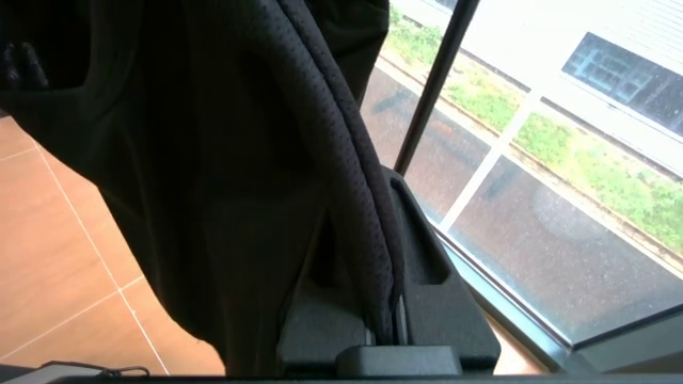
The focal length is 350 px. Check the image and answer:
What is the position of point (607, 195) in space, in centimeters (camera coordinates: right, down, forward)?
(72.5, -0.7, 94.8)

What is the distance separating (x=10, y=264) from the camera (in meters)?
1.058

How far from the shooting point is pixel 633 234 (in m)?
0.949

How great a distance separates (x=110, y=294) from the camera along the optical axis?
107.6cm

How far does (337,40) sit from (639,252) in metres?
1.000

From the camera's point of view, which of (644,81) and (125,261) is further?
(125,261)

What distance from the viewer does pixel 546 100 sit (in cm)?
92.9

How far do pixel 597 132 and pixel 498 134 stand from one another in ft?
0.862

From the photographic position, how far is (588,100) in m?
0.855

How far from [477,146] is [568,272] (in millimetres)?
519

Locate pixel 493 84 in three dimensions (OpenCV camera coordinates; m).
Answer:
(0.440, -0.332, 1.013)

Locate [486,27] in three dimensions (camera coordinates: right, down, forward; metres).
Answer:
(0.386, -0.463, 0.930)

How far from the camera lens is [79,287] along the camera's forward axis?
3.486ft

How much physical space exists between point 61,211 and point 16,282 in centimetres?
25.0

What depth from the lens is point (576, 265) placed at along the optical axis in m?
1.125

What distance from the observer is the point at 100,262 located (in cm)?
112.0

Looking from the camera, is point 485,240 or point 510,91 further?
point 485,240

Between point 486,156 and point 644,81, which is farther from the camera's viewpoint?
point 486,156

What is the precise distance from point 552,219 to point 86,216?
5.110ft

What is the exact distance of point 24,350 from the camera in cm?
93.7

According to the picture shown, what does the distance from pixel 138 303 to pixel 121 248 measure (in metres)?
0.208
